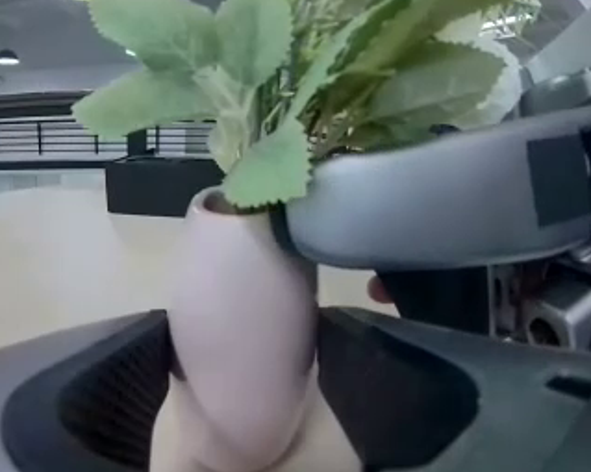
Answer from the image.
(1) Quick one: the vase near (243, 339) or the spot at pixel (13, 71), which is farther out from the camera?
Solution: The spot at pixel (13, 71).
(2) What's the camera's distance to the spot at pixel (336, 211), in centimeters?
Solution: 6.7 centimeters.
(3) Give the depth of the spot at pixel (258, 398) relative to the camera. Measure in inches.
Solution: 3.6 inches.
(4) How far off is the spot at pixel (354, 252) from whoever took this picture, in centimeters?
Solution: 6.9 centimeters.
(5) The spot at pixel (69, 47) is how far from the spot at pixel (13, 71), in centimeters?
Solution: 131.5 centimeters.
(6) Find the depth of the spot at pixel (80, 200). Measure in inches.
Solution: 15.9 inches.
